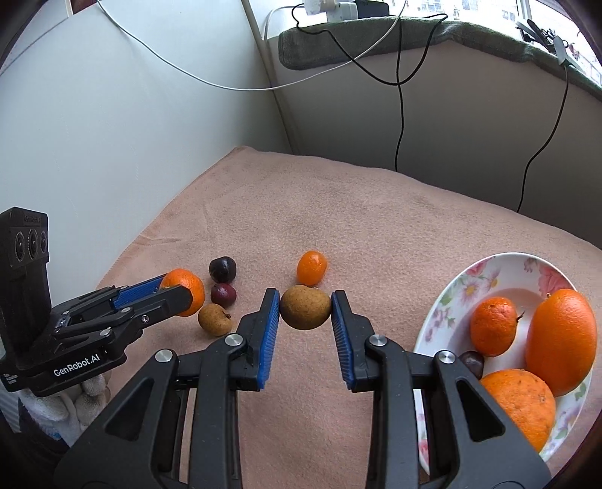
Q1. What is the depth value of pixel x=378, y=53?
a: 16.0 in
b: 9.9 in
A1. b

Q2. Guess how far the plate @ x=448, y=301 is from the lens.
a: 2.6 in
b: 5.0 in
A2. b

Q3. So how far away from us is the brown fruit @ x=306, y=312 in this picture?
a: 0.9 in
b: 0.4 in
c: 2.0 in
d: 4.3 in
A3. d

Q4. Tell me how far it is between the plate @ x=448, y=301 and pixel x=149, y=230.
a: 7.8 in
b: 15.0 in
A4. b

